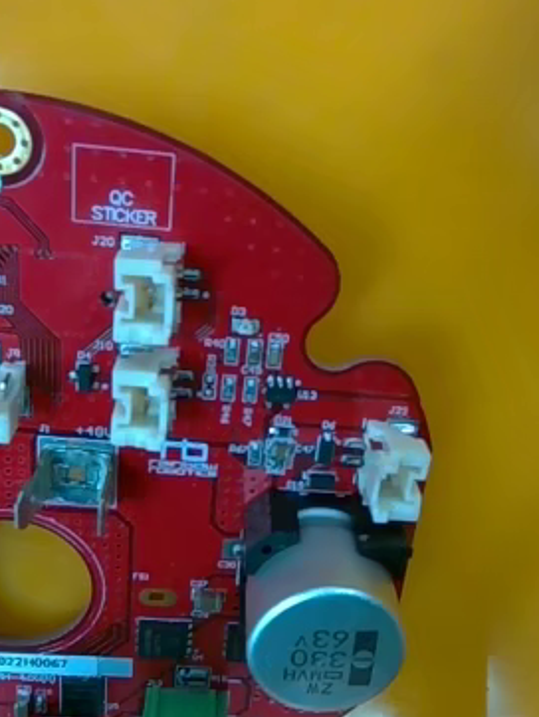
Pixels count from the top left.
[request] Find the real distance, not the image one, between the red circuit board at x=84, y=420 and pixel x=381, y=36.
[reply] Around 5.2 cm, point to point.
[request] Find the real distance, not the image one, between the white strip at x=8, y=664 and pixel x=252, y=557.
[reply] Around 3.7 cm, point to point.
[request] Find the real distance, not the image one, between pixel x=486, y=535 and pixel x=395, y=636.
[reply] Around 3.0 cm, point to point.
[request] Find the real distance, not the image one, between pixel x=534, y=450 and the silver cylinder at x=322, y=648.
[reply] Around 4.0 cm, point to point.
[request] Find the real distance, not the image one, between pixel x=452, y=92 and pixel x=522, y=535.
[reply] Around 5.5 cm, point to point.
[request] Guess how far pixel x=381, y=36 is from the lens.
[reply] The depth is 8.5 cm.
